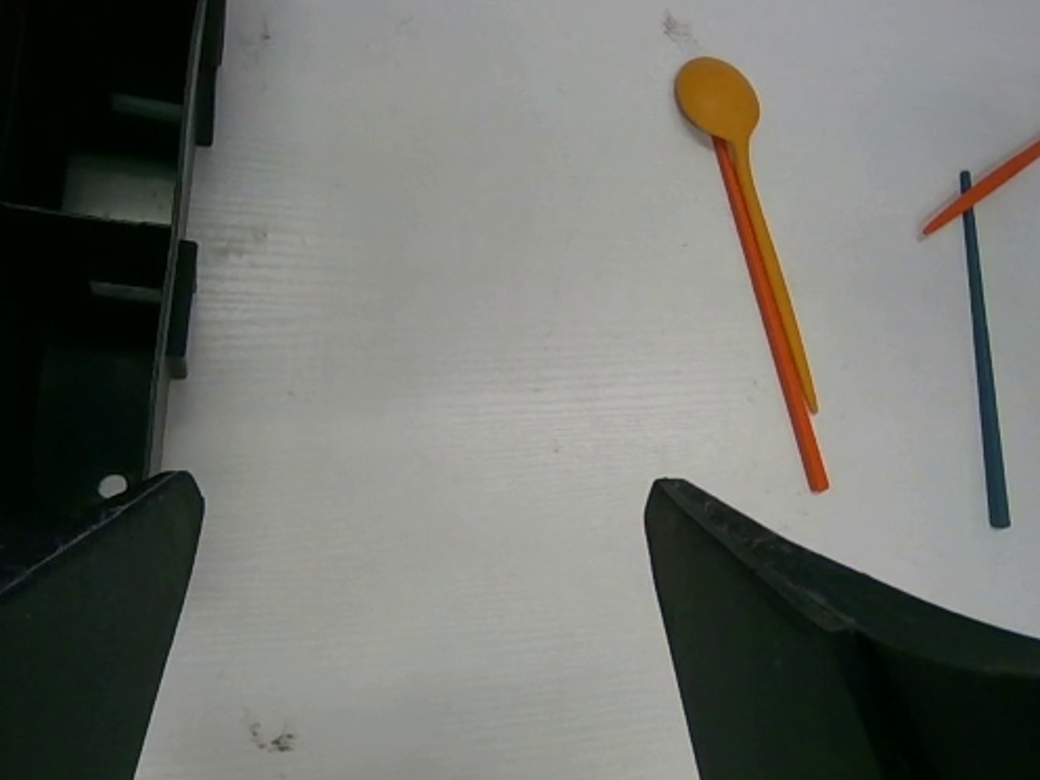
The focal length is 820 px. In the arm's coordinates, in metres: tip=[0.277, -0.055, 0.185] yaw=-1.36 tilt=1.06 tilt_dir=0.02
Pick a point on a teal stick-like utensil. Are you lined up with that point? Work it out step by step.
Teal stick-like utensil: pixel (992, 454)
Where the gripper would land if lowered straight down: (296, 505)
Offset right in the image ≈ 0.347 m
Offset up in the image ≈ 0.026 m
Image right, in the arm's axes = (cos(yaw), sin(yaw)) = (cos(-1.36), sin(-1.36)) = (0.209, -0.978)
Image up, in the arm's axes = (-sin(yaw), cos(yaw)) = (0.978, 0.209)
Move = offset right · image right + offset up · image up = 0.347 · (0.209, -0.978) + 0.026 · (0.978, 0.209) = (0.098, -0.334) m
New position = tip + move = (0.277, -0.055) + (0.098, -0.334) = (0.375, -0.389) m
Distance to move = √(0.098² + (-0.334)²) = 0.348 m
Lined up (within 0.02 m)? 0.348 ≥ 0.02, so no
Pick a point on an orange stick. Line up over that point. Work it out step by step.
Orange stick: pixel (787, 375)
Where the gripper would land if lowered straight down: (296, 505)
Offset right in the image ≈ 0.222 m
Offset up in the image ≈ 0.060 m
Image right, in the arm's axes = (cos(yaw), sin(yaw)) = (cos(-1.36), sin(-1.36)) = (0.209, -0.978)
Image up, in the arm's axes = (-sin(yaw), cos(yaw)) = (0.978, 0.209)
Move = offset right · image right + offset up · image up = 0.222 · (0.209, -0.978) + 0.060 · (0.978, 0.209) = (0.105, -0.205) m
New position = tip + move = (0.277, -0.055) + (0.105, -0.205) = (0.382, -0.260) m
Distance to move = √(0.105² + (-0.205)²) = 0.230 m
Lined up before moving (within 0.02 m)? 0.230 ≥ 0.02, so no
